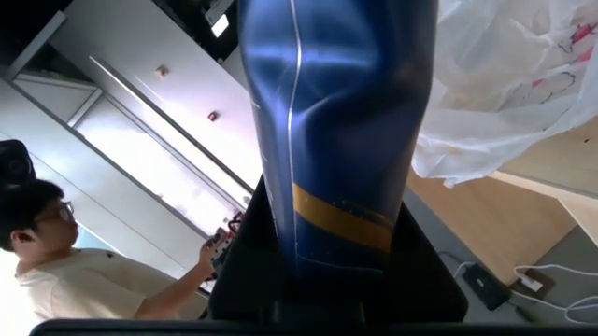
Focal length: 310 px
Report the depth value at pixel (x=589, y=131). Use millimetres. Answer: Pixel (x=589, y=131) sits 286 millimeters from the camera.
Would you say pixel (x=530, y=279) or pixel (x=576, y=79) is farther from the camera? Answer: Between pixel (x=576, y=79) and pixel (x=530, y=279), the one that lies farther from the camera is pixel (x=530, y=279).
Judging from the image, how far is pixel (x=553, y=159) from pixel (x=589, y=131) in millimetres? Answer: Going straight from pixel (x=553, y=159) to pixel (x=589, y=131) covers 37 millimeters.
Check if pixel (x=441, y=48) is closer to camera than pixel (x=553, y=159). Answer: No
